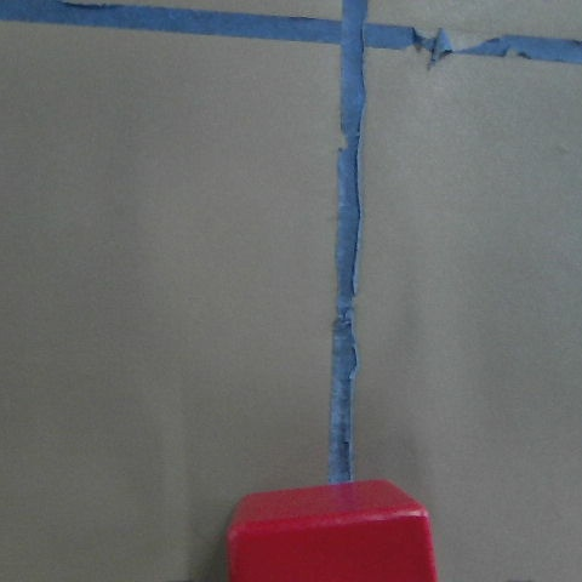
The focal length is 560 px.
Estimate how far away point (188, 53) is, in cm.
21.3
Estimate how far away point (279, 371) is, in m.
0.196
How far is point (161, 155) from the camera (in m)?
0.206
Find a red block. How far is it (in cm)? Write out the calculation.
Position in the image: (348, 532)
Edge pixels: (228, 531), (429, 531)
Apparent span = 429 − 228 = 201 px
Real span ≈ 5.0 cm
Depth = focal length × real span / apparent span = 560 × 5.0 / 201 = 13.9 cm
